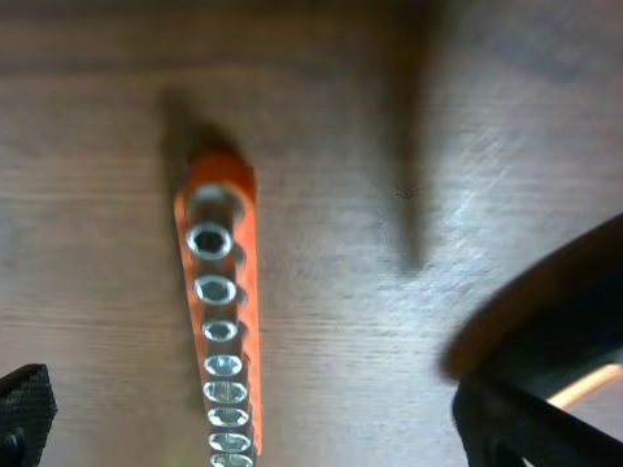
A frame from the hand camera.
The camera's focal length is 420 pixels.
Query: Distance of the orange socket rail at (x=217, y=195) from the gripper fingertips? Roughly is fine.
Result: 2 inches
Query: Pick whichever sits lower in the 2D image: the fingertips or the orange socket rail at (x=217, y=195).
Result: the fingertips
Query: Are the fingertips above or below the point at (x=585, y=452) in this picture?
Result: above
